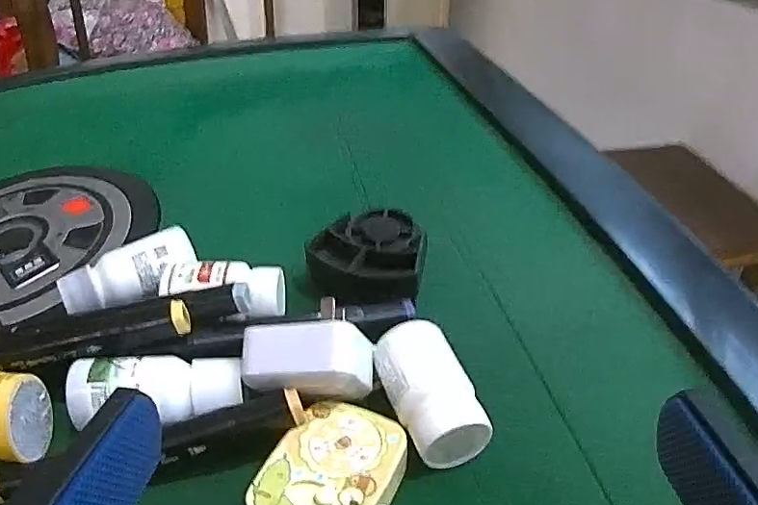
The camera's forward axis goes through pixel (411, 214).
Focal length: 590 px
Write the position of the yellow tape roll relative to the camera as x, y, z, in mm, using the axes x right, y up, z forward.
(-165, -80, 188)
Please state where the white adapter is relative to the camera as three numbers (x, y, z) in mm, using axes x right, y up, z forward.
(-40, -57, 225)
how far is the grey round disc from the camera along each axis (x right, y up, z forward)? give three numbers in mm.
(-275, -22, 343)
